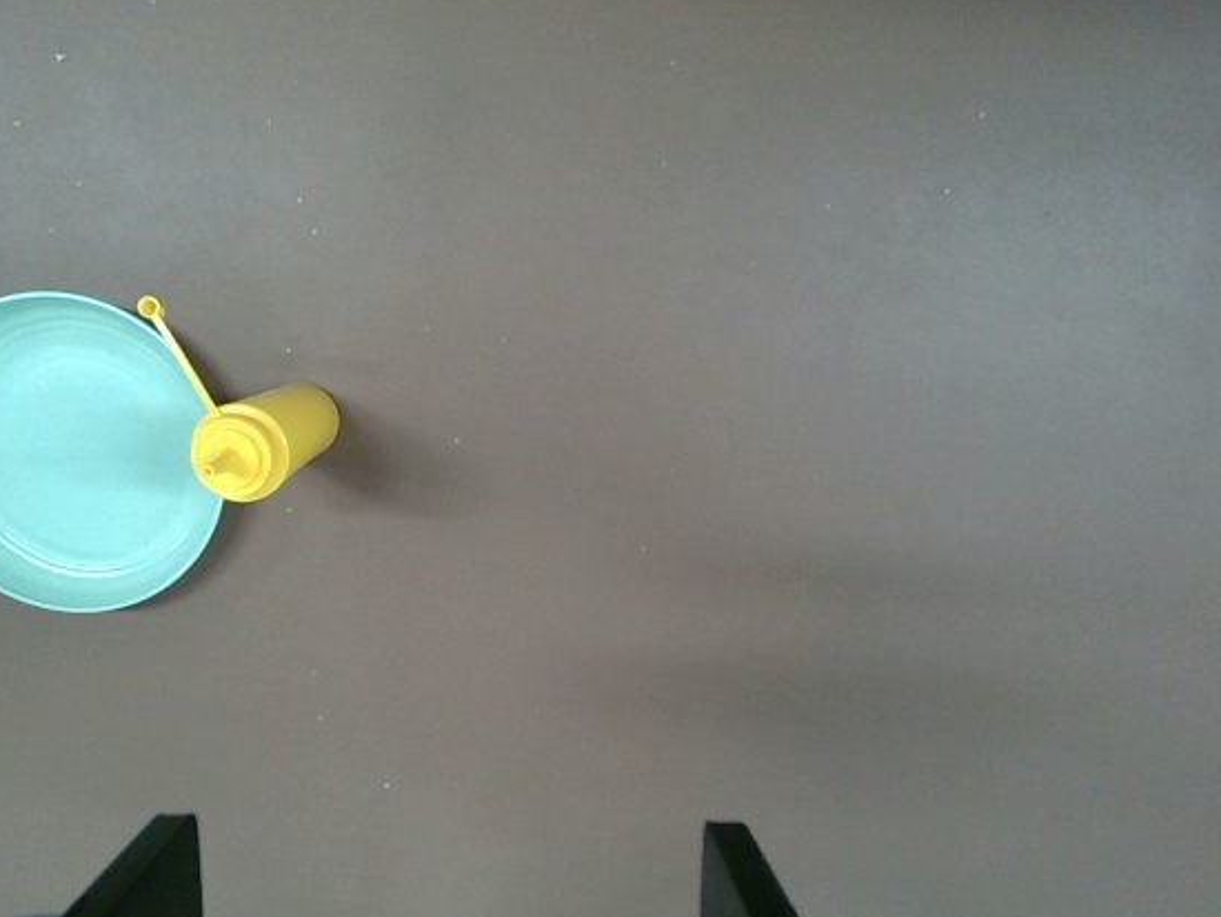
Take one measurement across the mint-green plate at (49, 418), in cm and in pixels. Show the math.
Physical span ~ 19.8 cm
Opposite edges: (24, 293), (87, 611)
Span in pixels = sqrt((87 - 24)**2 + (611 - 293)**2) = 324 px
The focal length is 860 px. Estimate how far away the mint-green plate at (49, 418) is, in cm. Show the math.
Distance = focal length * physical span / span in pixels = 860 * 19.8 / 324 = 52.6 cm
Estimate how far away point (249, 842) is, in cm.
61.6
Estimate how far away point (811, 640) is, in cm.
58.2
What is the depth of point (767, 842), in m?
0.618
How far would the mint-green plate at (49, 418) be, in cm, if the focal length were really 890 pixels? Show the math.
Distance = focal length * physical span / span in pixels = 890 * 19.8 / 324 = 54.4 cm
